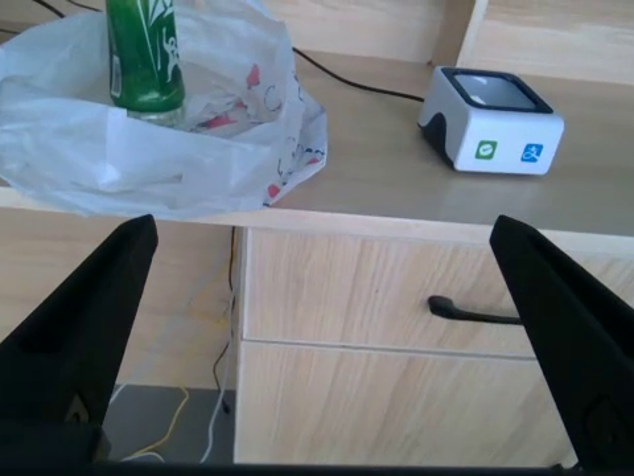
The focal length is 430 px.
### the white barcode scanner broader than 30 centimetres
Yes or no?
no

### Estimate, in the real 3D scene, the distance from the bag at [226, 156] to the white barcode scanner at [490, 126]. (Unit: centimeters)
23.6 centimetres

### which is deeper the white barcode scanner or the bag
the white barcode scanner

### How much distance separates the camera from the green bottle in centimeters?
37.1 centimetres

